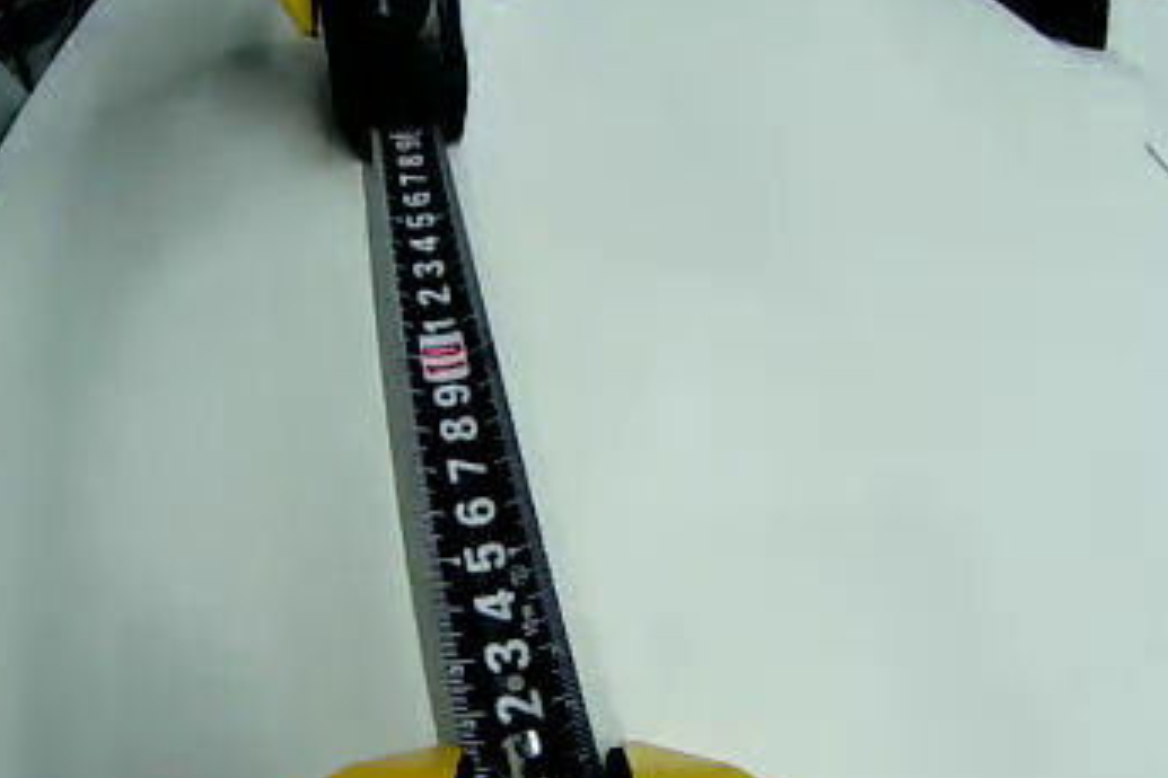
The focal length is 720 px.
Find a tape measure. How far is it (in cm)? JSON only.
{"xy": [489, 617], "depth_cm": 13.4}
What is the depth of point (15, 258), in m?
0.211
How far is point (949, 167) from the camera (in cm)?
23.1
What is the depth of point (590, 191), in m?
0.216
